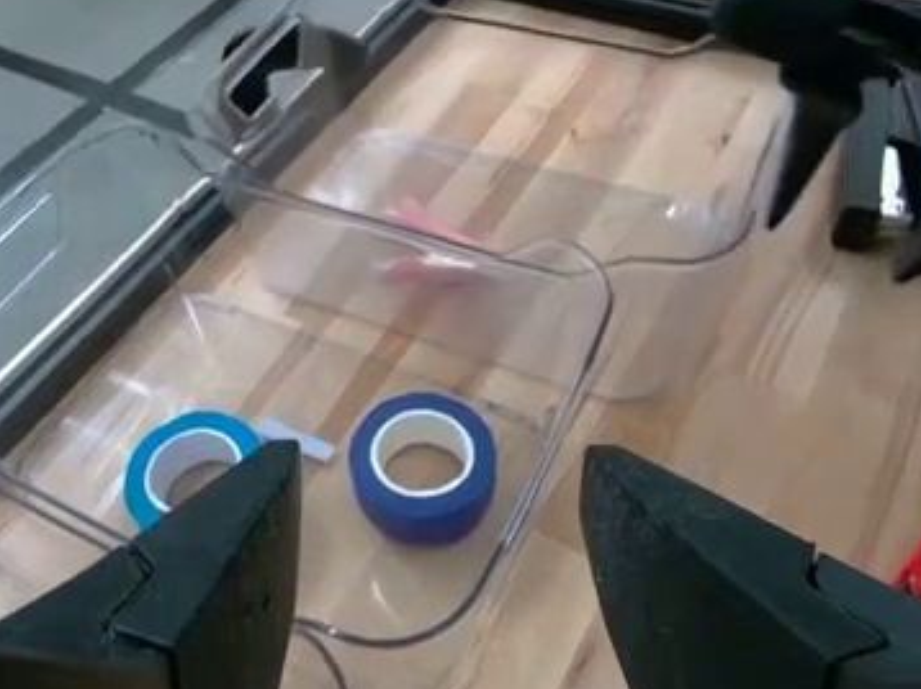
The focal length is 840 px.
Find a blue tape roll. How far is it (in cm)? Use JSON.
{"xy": [425, 515], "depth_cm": 33.9}
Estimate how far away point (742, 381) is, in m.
0.395
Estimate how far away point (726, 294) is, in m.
0.429
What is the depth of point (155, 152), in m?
0.448
